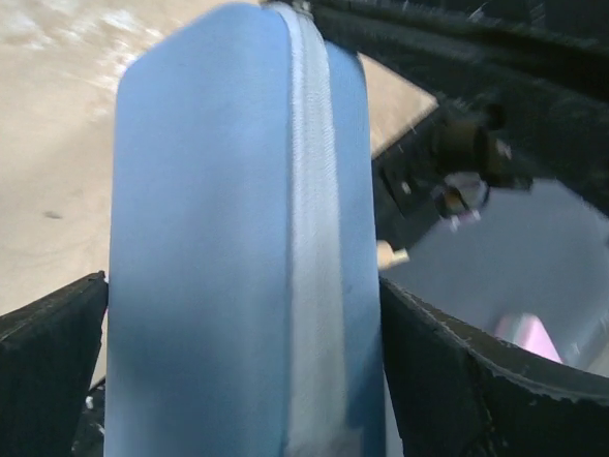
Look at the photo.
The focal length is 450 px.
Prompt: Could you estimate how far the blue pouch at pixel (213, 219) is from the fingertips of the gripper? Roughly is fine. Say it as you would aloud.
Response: five centimetres

